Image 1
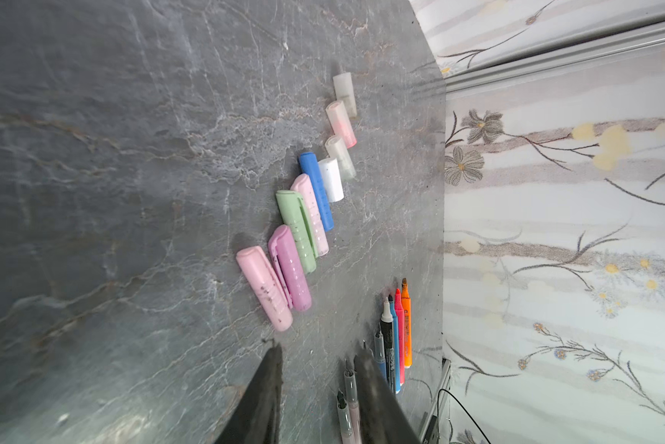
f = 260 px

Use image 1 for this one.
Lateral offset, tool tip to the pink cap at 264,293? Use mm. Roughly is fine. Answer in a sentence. Centering the tool tip on the pink cap at 264,293 calls for a sideways translation of 31 millimetres left.
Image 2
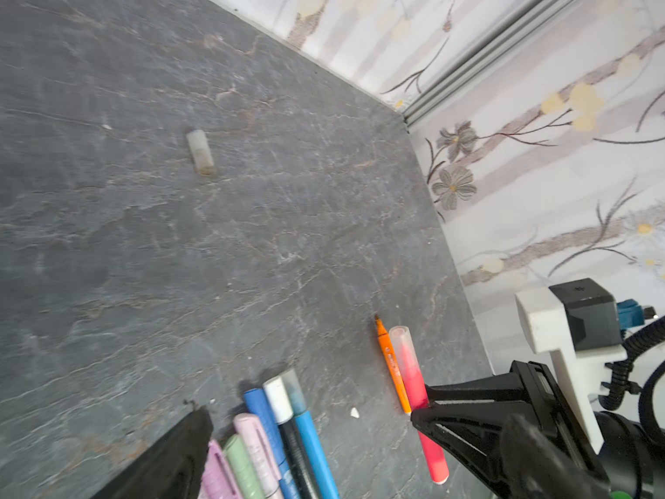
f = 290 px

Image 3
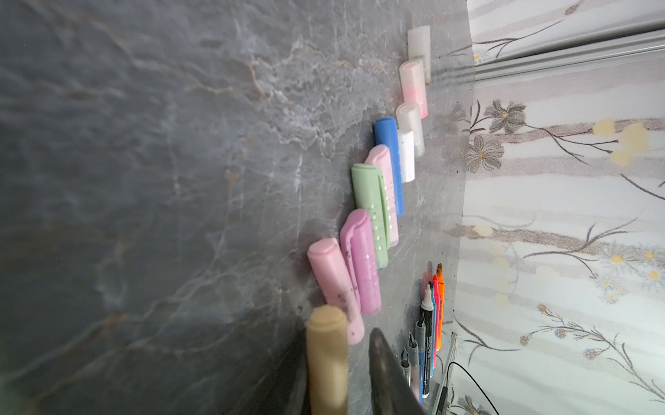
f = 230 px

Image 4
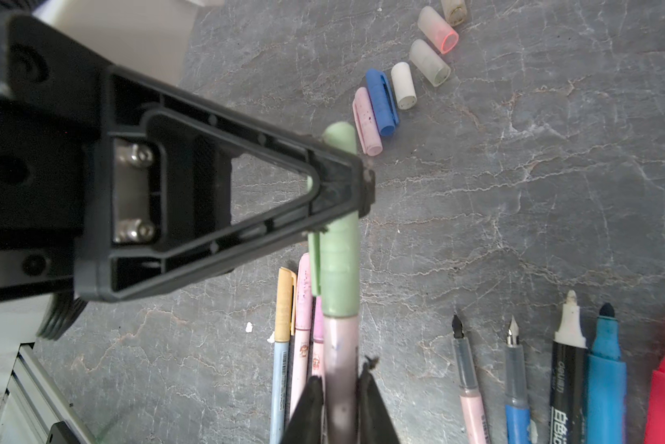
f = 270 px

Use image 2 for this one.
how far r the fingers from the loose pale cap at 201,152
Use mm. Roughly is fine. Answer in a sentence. Measured from the fingertips, the loose pale cap at 201,152 is 254 millimetres away.
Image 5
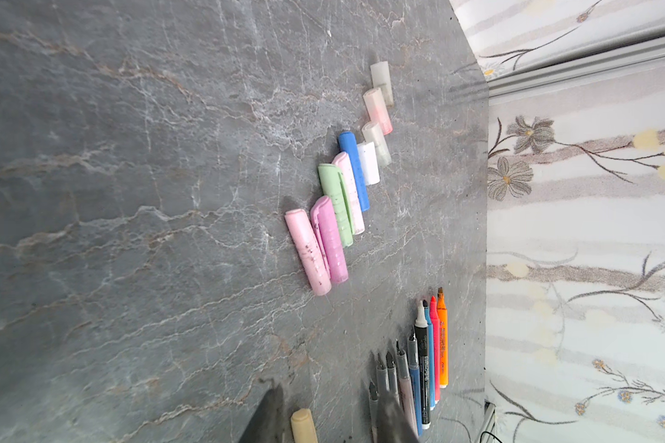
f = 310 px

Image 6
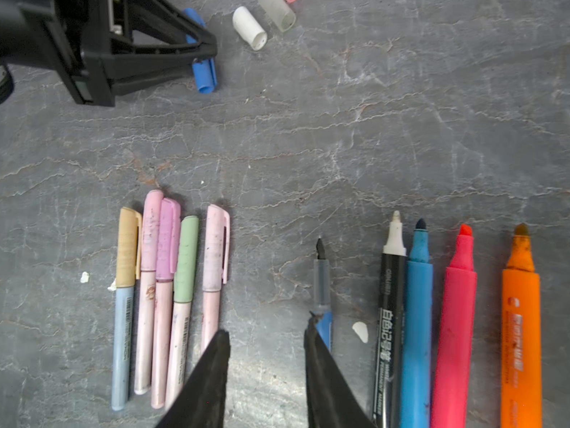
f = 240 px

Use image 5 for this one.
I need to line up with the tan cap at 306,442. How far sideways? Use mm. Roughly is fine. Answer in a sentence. The arm's lateral step to align the jaws with the tan cap at 306,442 is 14 millimetres left.
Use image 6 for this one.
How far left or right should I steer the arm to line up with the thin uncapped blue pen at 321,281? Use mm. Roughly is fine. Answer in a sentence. The lateral shift required before the jaws line up with the thin uncapped blue pen at 321,281 is 40 millimetres right.
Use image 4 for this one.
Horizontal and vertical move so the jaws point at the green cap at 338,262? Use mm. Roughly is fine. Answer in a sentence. You point straight at the green cap at 338,262 after moving 1 millimetre right and 43 millimetres up.
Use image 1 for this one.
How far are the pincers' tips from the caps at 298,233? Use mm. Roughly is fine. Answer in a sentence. The gap from the gripper tips to the caps at 298,233 is around 85 millimetres.
